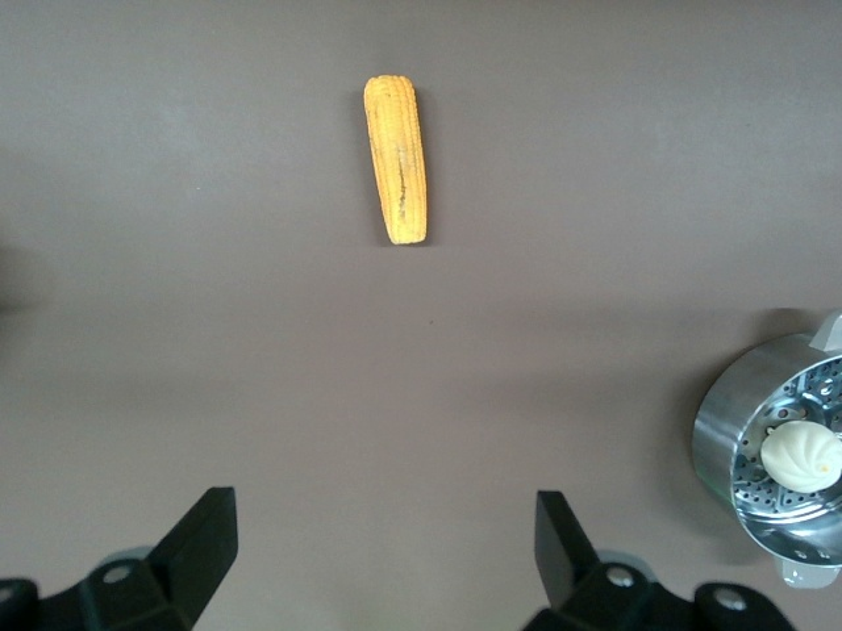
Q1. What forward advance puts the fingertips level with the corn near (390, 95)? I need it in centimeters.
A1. 31.5 cm

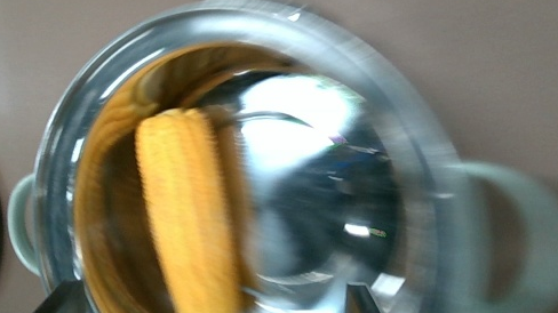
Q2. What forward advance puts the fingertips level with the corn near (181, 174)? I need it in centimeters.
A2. 11.7 cm

